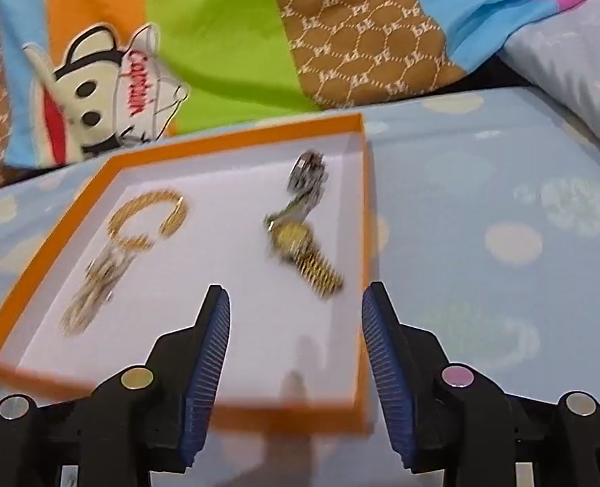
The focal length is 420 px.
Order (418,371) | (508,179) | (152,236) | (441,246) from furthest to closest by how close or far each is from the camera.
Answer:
1. (152,236)
2. (508,179)
3. (441,246)
4. (418,371)

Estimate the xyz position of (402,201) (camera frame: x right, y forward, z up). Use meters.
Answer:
(0.061, 0.244, 0.024)

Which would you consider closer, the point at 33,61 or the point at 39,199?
the point at 39,199

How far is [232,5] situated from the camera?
1.274 ft

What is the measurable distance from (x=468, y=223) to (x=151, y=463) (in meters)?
0.20

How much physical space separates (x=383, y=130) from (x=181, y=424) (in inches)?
10.99

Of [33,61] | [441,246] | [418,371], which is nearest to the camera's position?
[418,371]

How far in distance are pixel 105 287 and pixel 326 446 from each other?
170 mm

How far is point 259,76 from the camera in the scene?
1.308 feet

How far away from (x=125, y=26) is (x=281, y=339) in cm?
40.7

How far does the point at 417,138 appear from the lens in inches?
11.38

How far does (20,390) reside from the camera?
189 millimetres

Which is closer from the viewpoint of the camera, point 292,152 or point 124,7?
point 292,152

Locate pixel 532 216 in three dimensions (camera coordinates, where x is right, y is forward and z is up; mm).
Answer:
(127, 207, 12)

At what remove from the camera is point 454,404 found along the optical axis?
7.3 cm

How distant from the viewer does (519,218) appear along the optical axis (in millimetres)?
209

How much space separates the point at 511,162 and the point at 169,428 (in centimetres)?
25.1

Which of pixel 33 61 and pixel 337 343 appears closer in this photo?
pixel 337 343

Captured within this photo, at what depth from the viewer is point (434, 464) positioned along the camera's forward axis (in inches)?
2.70

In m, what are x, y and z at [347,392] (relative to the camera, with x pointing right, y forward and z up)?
(0.019, 0.166, -0.061)

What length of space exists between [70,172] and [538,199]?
40.5 centimetres

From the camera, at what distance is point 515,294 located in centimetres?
17.6

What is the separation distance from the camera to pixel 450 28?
0.32m
